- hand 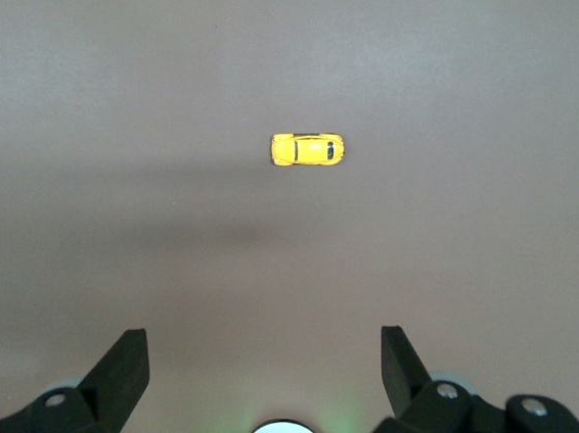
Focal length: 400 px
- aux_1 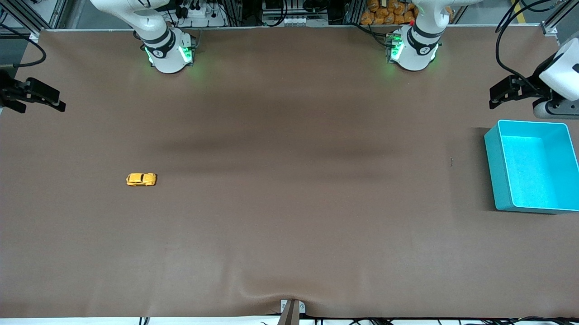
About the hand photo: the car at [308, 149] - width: 45 mm
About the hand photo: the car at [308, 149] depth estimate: 553 mm
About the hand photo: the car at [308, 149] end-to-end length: 105 mm
